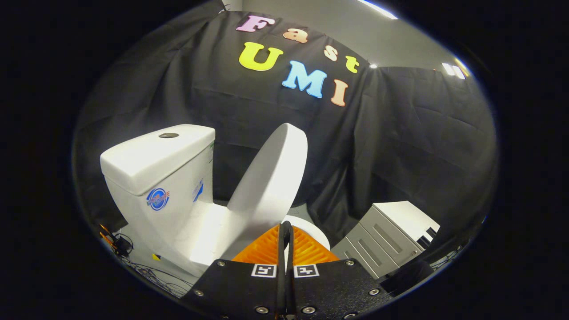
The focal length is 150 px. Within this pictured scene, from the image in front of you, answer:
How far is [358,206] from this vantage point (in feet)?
3.786

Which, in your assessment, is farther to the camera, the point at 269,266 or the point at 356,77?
the point at 356,77

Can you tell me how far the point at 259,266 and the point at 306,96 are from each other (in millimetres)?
1213

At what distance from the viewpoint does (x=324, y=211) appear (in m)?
1.200

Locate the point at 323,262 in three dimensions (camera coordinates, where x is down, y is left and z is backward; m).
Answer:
(0.075, -0.024, -0.076)

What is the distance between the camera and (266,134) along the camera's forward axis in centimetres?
99.9

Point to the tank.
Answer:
(155, 178)

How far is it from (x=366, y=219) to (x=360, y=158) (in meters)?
0.769

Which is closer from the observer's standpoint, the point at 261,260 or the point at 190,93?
the point at 261,260

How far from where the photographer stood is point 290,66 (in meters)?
0.899

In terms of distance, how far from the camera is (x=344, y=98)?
3.979 feet

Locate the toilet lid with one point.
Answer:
(271, 178)

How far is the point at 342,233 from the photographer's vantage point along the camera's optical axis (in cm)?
119.6

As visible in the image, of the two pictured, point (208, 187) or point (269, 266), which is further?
point (208, 187)

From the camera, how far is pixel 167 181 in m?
0.169

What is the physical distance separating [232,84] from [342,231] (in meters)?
1.679

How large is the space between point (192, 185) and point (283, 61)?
1.171m

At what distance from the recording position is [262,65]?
816 mm

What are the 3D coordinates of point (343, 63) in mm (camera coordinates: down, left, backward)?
(-1234, -583, -1070)
